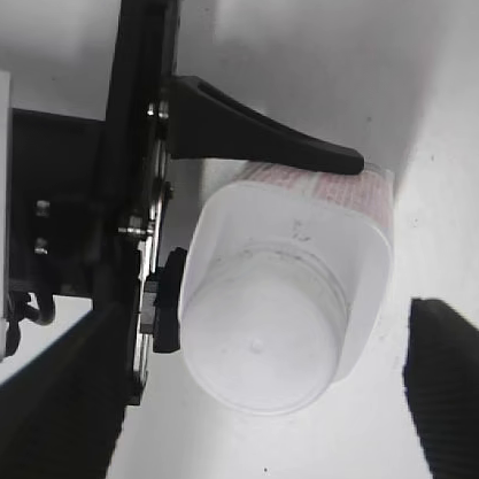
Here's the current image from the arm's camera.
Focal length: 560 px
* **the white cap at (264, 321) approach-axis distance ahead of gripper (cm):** 0.7
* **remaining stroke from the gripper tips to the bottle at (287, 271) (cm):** 1.5
